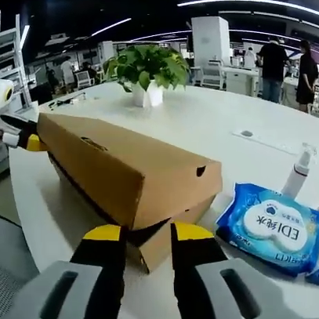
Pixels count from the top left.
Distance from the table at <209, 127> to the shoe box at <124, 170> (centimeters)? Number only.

46.2

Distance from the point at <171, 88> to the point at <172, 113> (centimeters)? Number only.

52.5

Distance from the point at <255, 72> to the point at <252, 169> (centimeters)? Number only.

316.2

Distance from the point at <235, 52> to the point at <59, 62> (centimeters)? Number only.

665.9

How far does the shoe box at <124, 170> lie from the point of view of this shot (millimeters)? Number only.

108

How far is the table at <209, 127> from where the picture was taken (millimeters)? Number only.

515

